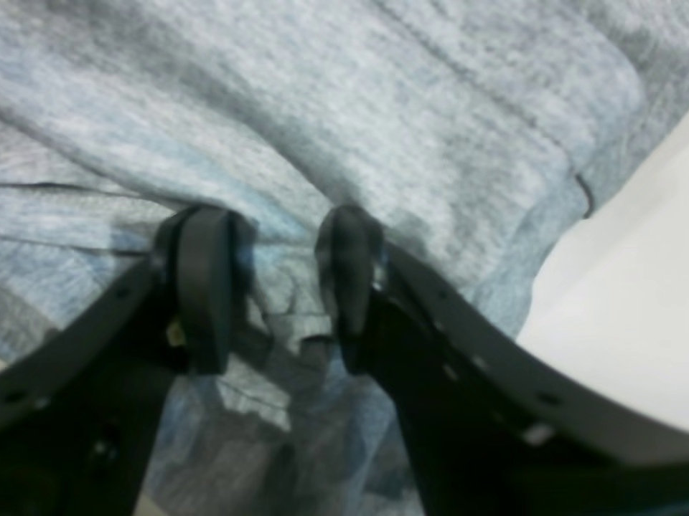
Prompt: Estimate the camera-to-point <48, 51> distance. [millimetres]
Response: approx. 89 mm

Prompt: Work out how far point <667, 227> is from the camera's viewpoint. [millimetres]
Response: approx. 130 mm

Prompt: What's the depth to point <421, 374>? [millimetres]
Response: approx. 75 mm

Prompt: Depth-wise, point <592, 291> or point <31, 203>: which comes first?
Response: point <31, 203>

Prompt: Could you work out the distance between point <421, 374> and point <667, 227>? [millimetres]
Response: approx. 105 mm

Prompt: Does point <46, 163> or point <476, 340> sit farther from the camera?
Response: point <46, 163>

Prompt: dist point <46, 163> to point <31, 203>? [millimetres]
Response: approx. 12 mm

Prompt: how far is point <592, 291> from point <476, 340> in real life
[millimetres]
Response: approx. 83 mm

